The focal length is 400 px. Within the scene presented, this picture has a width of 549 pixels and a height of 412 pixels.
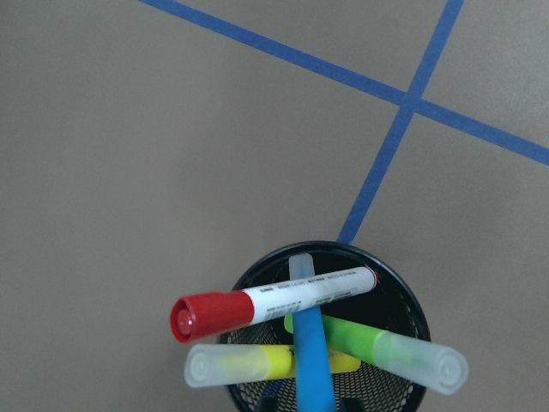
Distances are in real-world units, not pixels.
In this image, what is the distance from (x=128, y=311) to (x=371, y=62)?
9.53 inches

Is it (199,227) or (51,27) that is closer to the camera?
(199,227)

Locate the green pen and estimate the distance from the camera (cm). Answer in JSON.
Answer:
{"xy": [377, 343], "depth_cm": 14.9}

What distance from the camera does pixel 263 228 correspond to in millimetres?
271

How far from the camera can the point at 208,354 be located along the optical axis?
0.458 feet

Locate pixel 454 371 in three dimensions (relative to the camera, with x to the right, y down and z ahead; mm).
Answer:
(55, 51, 122)

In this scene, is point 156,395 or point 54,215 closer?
point 156,395

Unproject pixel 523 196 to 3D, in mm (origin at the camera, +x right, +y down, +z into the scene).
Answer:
(156, -5, 247)

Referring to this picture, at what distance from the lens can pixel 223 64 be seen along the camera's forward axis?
0.932 ft

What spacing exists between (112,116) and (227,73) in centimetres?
9.2

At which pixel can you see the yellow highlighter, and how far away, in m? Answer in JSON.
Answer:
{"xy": [249, 363], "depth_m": 0.149}

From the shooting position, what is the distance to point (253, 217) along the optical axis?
272mm

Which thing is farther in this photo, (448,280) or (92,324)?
(92,324)

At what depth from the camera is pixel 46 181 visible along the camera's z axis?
299mm

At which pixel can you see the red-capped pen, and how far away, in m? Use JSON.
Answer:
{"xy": [283, 301], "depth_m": 0.148}

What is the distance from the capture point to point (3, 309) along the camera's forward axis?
296mm

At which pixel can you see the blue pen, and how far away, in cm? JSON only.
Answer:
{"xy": [310, 360], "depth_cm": 15.1}

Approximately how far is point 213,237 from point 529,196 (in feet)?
0.676

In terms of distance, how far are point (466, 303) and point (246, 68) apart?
0.703ft

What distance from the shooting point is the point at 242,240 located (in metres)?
0.272

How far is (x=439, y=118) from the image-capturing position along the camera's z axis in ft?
0.848
